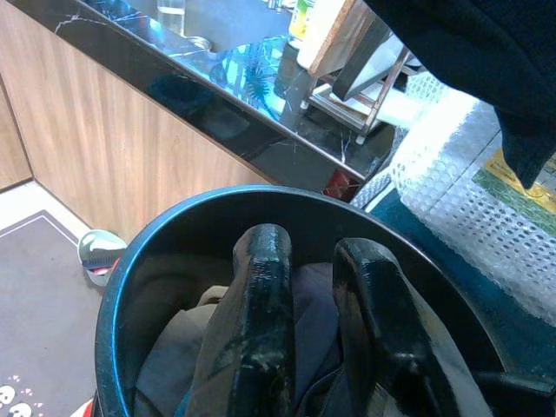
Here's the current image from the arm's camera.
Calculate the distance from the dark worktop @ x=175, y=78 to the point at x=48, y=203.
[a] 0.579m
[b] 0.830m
b
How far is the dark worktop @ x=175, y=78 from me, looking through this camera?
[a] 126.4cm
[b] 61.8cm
b
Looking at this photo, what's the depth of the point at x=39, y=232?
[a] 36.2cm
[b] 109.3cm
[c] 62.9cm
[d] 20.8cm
b
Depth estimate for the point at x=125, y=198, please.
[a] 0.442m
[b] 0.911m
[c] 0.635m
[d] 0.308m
b
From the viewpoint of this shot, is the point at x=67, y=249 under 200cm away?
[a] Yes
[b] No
a
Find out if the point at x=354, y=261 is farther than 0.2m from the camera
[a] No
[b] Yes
a
